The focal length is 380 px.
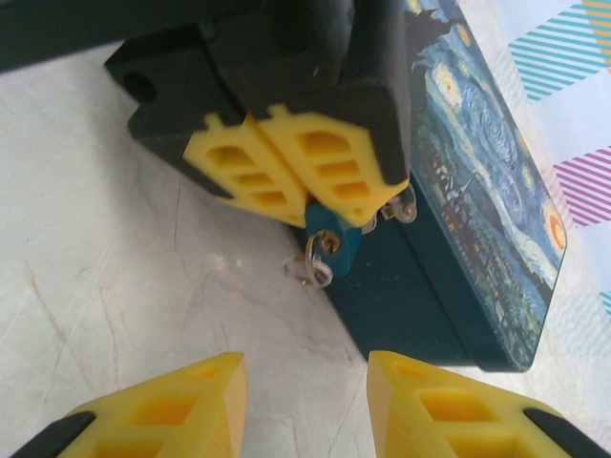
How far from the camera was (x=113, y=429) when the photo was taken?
0.198 ft

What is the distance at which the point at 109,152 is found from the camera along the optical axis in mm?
147

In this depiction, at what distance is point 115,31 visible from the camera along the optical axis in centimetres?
5.3

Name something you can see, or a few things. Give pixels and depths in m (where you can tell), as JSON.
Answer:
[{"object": "small blue padlock", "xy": [335, 243], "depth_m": 0.110}, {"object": "painted night-sky box", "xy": [477, 192], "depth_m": 0.161}, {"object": "small wire ring", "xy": [308, 270]}]

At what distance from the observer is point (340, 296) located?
0.188 metres

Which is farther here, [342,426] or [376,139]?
[342,426]

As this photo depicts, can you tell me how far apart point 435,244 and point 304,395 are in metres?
0.092

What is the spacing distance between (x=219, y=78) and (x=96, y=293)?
0.340 ft

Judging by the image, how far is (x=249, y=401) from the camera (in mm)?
156

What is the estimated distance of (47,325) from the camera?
0.121m

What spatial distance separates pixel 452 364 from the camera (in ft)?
0.537

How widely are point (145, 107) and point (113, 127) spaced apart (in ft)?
0.312

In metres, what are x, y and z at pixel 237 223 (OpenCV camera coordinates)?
(-0.029, -0.003, 0.173)

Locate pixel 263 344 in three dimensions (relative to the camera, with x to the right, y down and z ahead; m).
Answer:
(-0.016, 0.051, 0.167)

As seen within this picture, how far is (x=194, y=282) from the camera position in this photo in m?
0.155

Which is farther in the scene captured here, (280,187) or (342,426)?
(342,426)

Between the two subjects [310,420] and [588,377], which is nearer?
[310,420]

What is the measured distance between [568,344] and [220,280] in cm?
37.4
